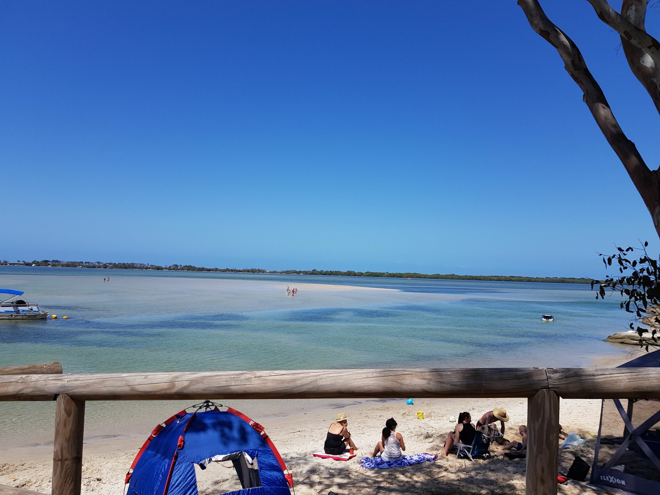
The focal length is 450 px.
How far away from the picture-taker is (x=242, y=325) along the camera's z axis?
2770 centimetres

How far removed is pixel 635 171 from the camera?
3.21m

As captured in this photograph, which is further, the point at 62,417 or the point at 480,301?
the point at 480,301

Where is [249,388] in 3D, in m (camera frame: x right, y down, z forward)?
(-0.39, 0.69, 2.19)

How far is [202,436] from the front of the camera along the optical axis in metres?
3.05

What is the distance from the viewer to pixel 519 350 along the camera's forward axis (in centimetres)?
2103

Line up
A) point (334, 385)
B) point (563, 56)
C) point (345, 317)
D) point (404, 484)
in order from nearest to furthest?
point (334, 385)
point (563, 56)
point (404, 484)
point (345, 317)

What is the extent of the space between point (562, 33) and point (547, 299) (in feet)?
268

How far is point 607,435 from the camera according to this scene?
486 centimetres

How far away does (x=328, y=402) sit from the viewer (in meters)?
11.8

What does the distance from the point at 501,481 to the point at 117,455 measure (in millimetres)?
5977

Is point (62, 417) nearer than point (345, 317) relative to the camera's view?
Yes

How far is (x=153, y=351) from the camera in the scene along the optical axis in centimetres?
1800

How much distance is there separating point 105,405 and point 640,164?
11.6 metres

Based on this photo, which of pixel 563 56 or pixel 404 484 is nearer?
pixel 563 56

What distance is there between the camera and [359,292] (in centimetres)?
7888

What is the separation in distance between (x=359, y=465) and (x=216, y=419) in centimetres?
383

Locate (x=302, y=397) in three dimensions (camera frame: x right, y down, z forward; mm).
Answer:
(-140, 753, 2240)

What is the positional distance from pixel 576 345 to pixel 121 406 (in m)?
22.2

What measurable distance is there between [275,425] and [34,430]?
484 centimetres

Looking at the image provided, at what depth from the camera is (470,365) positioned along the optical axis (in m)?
16.5

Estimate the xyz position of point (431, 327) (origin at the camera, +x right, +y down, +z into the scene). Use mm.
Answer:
(6600, 5198, 28984)

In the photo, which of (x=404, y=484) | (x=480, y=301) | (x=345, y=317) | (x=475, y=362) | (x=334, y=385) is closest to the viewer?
(x=334, y=385)
